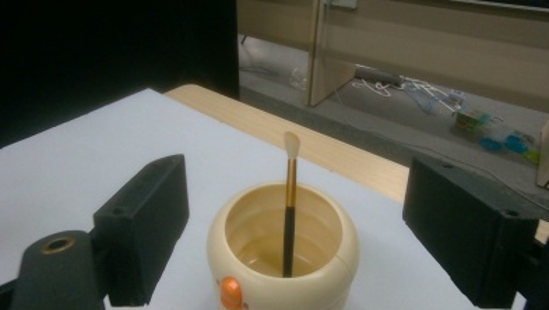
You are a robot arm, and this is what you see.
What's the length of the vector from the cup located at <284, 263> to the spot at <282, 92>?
Close to 191.5 centimetres.
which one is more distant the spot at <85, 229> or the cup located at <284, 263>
Looks like the spot at <85, 229>.
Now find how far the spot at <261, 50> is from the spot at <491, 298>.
Roughly 273.6 centimetres.
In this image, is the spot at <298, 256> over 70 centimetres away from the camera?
No
